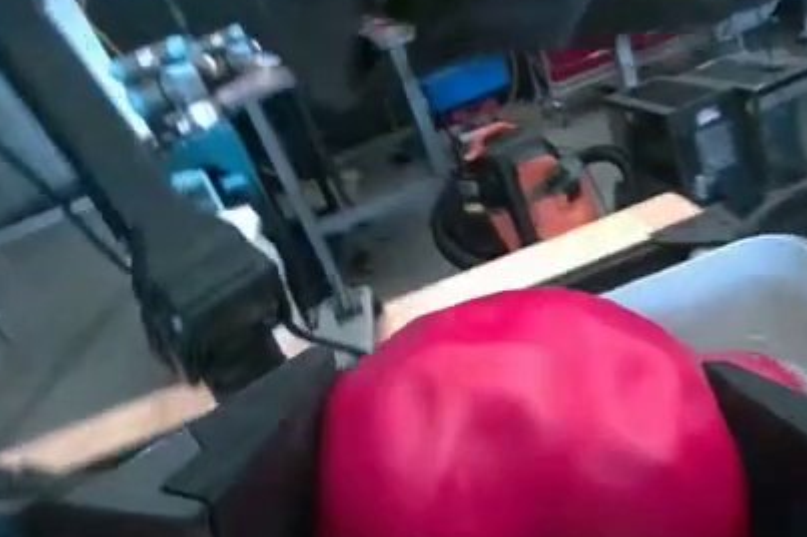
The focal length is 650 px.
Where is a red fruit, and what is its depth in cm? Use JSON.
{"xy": [531, 455], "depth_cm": 7.7}
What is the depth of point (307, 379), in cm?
9.1
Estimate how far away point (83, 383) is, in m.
2.511
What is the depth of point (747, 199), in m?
2.032
